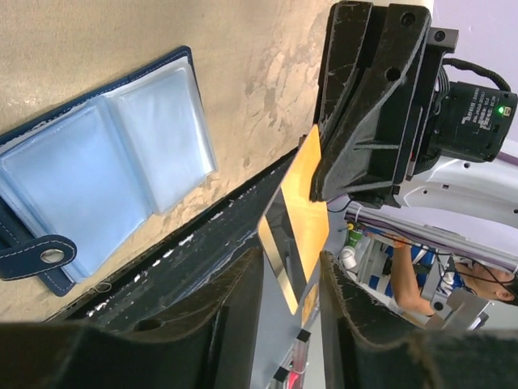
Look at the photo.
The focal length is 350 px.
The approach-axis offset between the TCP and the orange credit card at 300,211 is 0.021 m.
